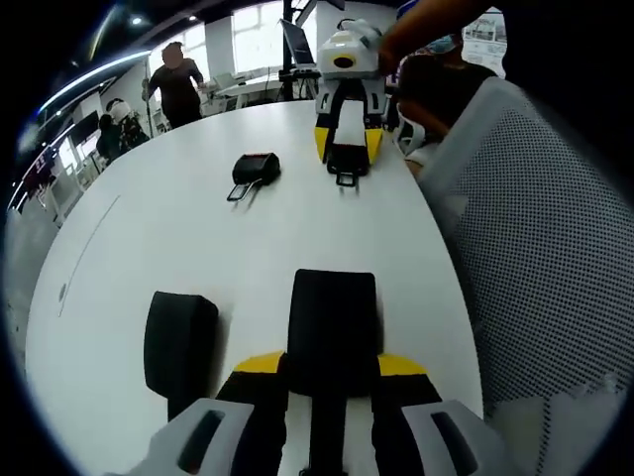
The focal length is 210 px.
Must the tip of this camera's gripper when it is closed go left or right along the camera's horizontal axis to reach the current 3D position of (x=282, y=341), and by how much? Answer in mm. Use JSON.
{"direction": "left", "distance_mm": 32}

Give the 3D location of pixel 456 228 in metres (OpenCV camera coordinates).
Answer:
(0.144, -0.026, 0.198)

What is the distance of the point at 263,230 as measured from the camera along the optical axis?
7.35 inches

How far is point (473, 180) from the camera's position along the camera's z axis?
17.5 cm

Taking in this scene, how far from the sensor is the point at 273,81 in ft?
4.045

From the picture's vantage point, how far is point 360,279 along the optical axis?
0.113 meters

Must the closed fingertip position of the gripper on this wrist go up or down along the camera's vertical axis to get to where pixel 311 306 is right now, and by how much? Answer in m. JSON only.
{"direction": "up", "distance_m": 0.030}

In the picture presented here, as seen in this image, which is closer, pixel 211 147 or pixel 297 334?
pixel 297 334

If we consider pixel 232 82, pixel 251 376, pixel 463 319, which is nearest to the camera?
pixel 251 376

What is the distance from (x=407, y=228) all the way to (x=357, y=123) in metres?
0.299

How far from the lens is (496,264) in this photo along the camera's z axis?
0.467ft

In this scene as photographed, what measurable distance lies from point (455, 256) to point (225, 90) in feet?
6.685

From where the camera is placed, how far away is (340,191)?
22.0 centimetres

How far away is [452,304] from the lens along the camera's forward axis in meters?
0.139

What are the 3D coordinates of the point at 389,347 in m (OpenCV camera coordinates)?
(0.042, 0.063, 0.124)

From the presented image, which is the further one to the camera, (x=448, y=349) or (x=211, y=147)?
(x=211, y=147)

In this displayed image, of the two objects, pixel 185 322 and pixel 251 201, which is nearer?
pixel 185 322

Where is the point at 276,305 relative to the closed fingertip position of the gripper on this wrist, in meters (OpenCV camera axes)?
(-0.038, -0.020, 0.027)

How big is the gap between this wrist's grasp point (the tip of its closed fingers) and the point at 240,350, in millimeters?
62

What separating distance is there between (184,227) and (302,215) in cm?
13.5

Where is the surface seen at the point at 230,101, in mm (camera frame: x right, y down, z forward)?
(-1152, -1808, 1847)

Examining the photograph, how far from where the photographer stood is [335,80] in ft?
0.706

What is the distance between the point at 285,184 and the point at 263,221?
0.200ft

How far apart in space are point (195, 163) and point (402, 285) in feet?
1.207

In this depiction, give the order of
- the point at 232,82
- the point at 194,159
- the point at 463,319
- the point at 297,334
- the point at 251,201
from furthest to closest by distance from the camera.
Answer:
the point at 232,82 > the point at 194,159 > the point at 251,201 > the point at 463,319 > the point at 297,334

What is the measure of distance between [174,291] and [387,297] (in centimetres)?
17.9

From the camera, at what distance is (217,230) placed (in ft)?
0.620
